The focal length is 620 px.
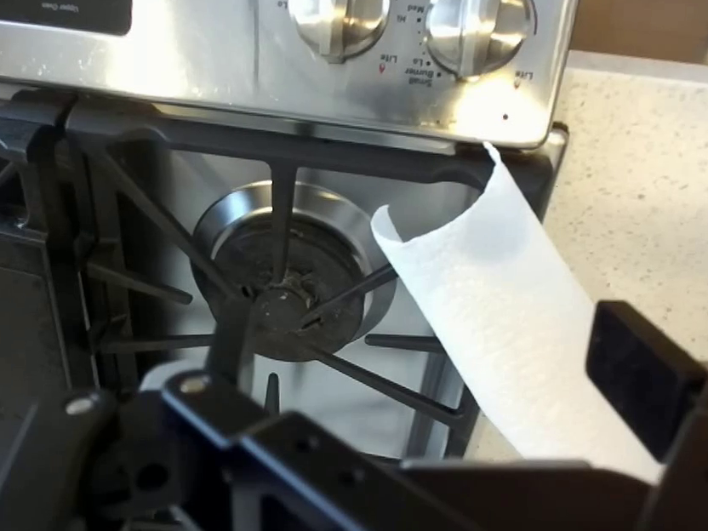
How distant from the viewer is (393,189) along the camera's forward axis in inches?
16.36

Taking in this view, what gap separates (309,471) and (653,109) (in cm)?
33.5

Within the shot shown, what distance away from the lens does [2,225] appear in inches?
14.11

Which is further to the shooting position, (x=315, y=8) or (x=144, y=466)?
(x=315, y=8)

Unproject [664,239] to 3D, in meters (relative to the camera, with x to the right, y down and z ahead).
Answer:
(0.187, -0.016, 0.396)

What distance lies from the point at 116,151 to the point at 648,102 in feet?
0.979

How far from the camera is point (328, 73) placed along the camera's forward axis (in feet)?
1.095

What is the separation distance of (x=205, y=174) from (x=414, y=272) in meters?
0.191

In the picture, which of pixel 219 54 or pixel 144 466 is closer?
pixel 144 466

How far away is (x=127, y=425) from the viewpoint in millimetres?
108

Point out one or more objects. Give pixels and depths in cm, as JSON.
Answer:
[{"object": "paper towel", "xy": [517, 331], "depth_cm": 33.7}]

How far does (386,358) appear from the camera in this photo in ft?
1.599

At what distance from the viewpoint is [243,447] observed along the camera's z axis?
0.297 feet

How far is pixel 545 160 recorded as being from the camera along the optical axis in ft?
1.150

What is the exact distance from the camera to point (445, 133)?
337 millimetres

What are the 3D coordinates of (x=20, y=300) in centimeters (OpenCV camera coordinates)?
(-22.2, 2.4, 39.9)

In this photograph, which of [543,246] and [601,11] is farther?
[601,11]

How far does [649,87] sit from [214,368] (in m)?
0.313
